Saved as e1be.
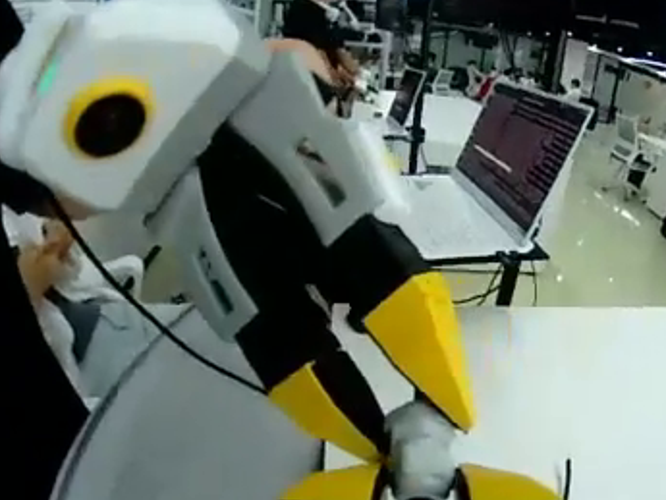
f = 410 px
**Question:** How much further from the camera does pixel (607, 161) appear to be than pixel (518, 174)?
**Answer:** 3366 millimetres

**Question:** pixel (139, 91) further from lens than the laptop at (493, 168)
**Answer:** No

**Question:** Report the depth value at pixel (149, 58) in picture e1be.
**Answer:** 93 millimetres

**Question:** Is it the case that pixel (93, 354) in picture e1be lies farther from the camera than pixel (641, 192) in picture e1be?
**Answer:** No

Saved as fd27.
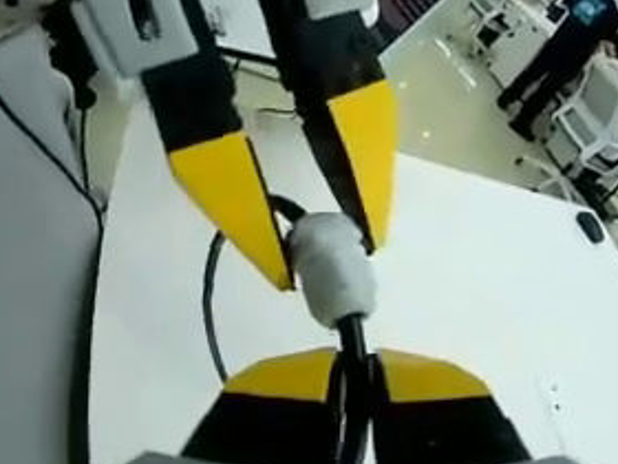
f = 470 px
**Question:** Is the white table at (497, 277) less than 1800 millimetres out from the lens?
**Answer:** Yes

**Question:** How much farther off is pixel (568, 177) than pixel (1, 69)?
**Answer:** 2714 millimetres

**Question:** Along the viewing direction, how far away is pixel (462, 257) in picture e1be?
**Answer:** 570 millimetres

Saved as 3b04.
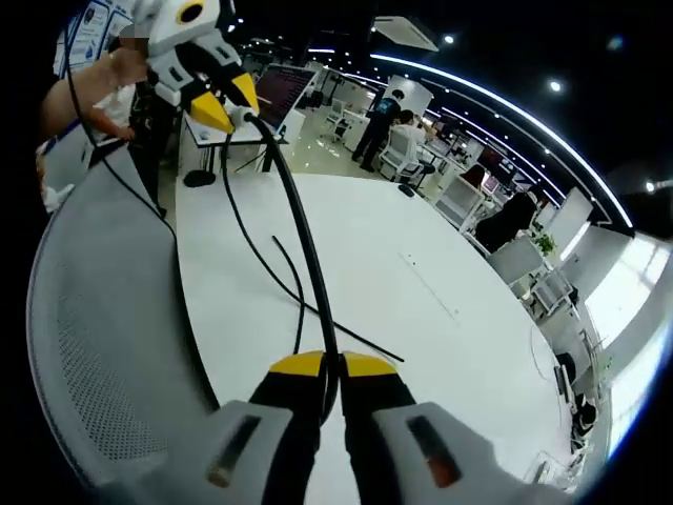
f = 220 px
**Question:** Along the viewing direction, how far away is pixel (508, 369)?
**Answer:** 446 millimetres

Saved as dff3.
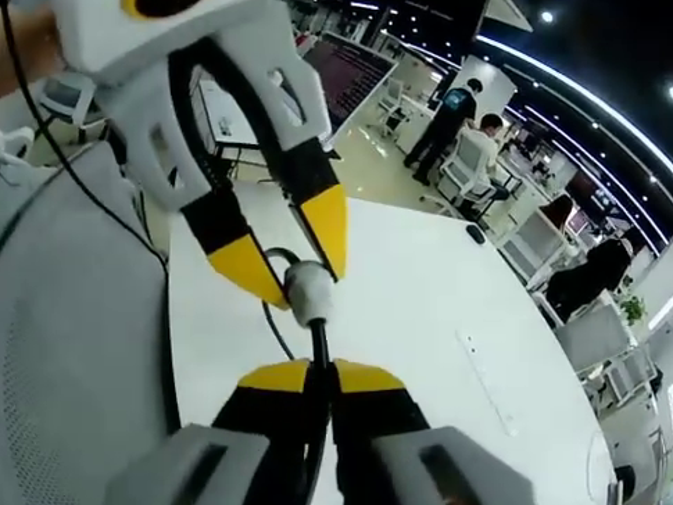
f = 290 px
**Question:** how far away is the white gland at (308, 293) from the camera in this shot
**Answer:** 127 millimetres

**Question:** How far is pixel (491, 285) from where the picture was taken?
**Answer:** 861 millimetres

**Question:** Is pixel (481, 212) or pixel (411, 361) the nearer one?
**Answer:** Pixel (411, 361)

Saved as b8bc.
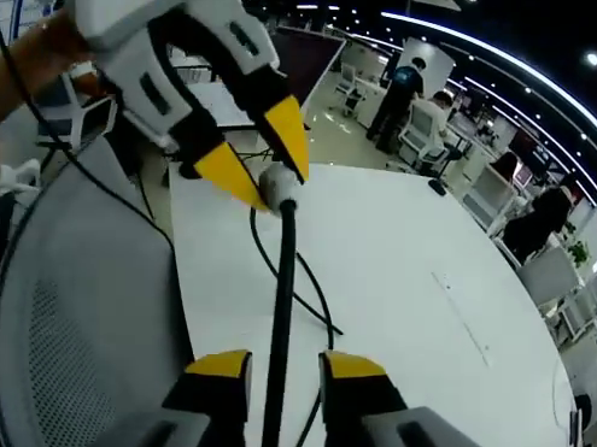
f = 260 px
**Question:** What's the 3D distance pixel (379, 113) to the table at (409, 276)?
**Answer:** 3536 millimetres

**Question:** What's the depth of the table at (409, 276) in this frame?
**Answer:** 539 millimetres

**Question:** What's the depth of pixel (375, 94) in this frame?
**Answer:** 3711 millimetres

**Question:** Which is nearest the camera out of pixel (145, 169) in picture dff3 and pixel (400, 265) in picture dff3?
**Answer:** Pixel (145, 169) in picture dff3

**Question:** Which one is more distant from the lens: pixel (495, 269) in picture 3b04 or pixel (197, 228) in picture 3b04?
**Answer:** Pixel (495, 269) in picture 3b04

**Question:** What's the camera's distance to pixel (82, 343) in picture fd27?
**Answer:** 386 millimetres

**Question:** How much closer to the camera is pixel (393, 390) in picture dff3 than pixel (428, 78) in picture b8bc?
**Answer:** 4583 millimetres

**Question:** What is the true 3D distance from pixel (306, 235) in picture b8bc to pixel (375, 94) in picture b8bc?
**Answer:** 4062 millimetres

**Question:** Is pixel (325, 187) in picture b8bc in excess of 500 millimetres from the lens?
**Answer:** Yes

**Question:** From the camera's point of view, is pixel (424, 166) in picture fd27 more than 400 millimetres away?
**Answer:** Yes

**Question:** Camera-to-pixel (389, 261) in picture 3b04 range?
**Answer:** 600 millimetres

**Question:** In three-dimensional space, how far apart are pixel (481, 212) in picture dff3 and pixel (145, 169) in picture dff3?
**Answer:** 3753 millimetres

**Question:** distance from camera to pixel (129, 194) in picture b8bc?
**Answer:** 281 millimetres

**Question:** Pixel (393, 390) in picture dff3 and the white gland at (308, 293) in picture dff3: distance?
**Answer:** 58 millimetres

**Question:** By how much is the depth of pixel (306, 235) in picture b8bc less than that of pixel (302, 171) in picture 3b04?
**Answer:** 2125 millimetres

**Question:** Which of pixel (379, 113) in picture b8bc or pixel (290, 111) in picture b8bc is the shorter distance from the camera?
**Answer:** Pixel (290, 111) in picture b8bc

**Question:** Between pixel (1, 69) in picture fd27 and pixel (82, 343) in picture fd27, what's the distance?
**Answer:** 249 millimetres

